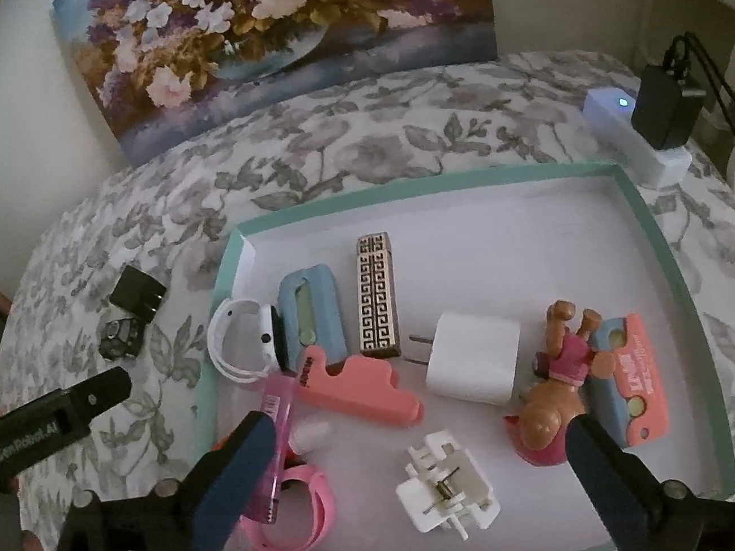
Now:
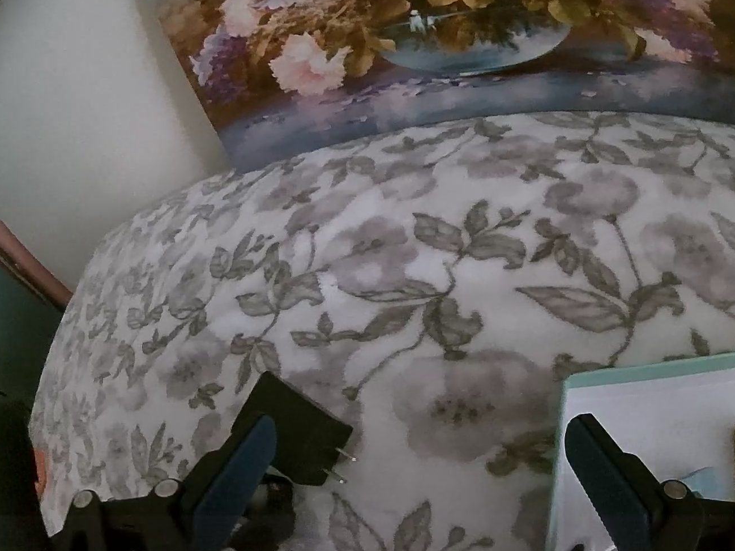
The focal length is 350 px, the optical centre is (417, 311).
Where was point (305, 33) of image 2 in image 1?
[165, 66]
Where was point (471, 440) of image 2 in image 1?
[212, 278]
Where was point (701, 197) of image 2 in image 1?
[399, 118]
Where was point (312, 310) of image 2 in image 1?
[159, 237]
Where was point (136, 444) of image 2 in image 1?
[65, 351]
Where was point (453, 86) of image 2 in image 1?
[257, 85]
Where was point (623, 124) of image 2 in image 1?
[371, 84]
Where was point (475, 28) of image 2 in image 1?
[264, 43]
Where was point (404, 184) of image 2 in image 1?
[216, 156]
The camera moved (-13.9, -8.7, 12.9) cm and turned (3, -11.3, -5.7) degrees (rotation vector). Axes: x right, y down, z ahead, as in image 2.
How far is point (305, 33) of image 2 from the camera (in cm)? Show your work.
Match in image 1: (165, 66)
Lens distortion: too large to triangulate
Depth by eye ≈ 23.4 cm
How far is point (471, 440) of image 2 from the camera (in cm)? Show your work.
Match in image 1: (212, 278)
Lens distortion: too large to triangulate
Depth by eye ≈ 15.2 cm
